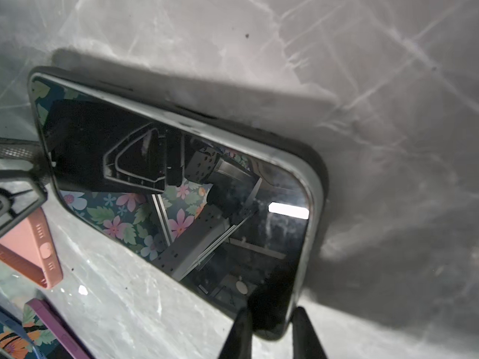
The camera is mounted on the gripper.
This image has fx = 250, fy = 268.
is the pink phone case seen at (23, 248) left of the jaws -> yes
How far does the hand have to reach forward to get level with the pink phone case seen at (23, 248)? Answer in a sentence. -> The approach depth from the fingertips to the pink phone case seen at (23, 248) is about 110 millimeters.
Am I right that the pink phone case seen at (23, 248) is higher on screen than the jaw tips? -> Yes.
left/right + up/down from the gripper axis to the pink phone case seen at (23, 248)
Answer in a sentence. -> In the gripper's own frame, pointing the fingers straight at the pink phone case seen at (23, 248) calls for a shift of 213 millimeters left and 64 millimeters down.
